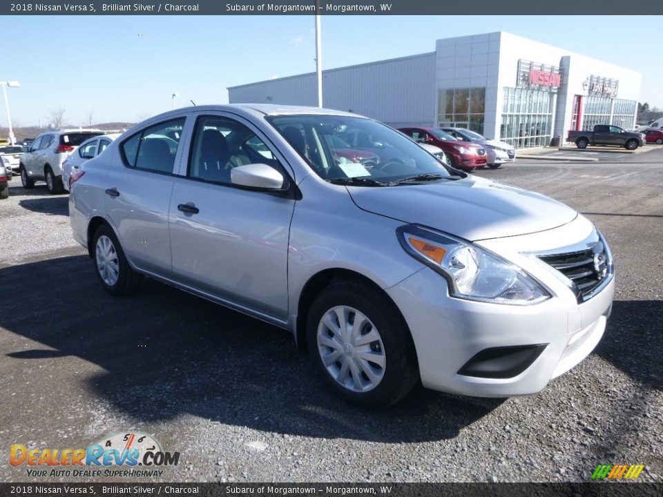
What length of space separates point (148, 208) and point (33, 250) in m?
4.13

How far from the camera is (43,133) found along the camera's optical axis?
15.4 m

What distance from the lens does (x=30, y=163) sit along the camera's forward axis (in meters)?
14.8

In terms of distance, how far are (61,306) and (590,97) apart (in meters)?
44.4

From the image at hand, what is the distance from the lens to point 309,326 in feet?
10.4

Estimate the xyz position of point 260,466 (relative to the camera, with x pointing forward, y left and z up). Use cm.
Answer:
(257, 34, -106)

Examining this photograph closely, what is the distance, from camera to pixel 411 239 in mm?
2729

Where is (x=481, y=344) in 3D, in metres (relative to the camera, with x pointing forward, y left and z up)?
(2.54, -0.72, -0.46)

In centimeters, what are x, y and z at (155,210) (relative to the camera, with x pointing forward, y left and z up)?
(418, 139, 30)

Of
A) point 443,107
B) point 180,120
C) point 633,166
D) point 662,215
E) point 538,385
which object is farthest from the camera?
point 443,107

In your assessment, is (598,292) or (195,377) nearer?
(598,292)

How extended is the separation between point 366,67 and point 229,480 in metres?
35.8

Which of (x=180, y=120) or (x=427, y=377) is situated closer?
(x=427, y=377)

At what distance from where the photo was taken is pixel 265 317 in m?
3.52

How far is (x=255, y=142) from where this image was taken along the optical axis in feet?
12.1

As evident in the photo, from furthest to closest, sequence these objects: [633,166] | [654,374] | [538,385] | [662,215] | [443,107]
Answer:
[443,107], [633,166], [662,215], [654,374], [538,385]

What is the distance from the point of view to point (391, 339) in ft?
9.00

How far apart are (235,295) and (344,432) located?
1293 mm

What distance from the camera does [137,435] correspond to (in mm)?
2832

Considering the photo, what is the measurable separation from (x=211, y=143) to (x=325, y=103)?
37.0 metres

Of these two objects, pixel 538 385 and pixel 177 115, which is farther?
pixel 177 115

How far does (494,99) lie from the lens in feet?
97.9

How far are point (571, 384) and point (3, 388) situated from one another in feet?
11.7
